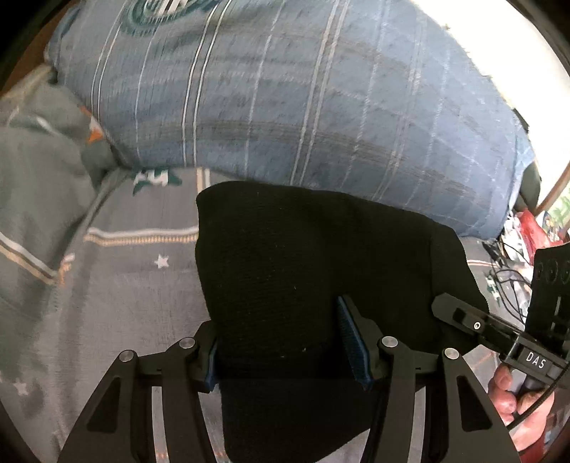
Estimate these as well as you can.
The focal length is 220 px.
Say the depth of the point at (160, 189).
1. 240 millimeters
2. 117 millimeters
1
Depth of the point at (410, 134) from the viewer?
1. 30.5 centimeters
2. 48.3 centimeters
1
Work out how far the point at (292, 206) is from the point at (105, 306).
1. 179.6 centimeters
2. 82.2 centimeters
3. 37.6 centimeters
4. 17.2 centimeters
4
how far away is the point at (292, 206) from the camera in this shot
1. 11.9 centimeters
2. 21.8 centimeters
1
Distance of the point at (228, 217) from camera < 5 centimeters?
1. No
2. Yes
1
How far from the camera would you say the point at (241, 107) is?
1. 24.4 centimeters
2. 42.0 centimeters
1
